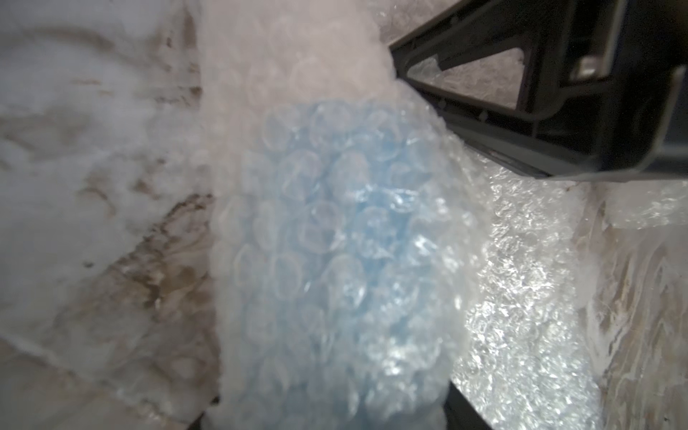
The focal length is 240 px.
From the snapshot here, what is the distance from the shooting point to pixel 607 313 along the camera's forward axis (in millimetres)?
178

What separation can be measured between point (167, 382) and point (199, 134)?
0.083 m

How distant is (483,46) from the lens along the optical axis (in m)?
0.097

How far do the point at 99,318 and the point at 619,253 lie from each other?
0.315m

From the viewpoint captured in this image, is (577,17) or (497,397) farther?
(497,397)

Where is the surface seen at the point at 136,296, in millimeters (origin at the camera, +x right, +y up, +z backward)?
(-69, -25, -81)

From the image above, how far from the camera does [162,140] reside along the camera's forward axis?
85mm

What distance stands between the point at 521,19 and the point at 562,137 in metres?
0.045

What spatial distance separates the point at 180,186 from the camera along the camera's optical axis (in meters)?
0.087

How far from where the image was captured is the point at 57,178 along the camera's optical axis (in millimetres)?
75

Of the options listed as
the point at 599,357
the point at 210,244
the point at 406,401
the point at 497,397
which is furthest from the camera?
the point at 599,357

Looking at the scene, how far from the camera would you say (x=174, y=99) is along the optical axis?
0.284 feet

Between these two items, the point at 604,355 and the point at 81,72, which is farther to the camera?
the point at 604,355

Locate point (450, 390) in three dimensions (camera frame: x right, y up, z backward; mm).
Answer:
(32, -47, -70)

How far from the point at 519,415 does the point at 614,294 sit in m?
0.124

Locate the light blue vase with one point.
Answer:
(334, 231)

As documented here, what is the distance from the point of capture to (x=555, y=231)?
160 millimetres

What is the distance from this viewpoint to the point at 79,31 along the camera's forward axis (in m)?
0.078
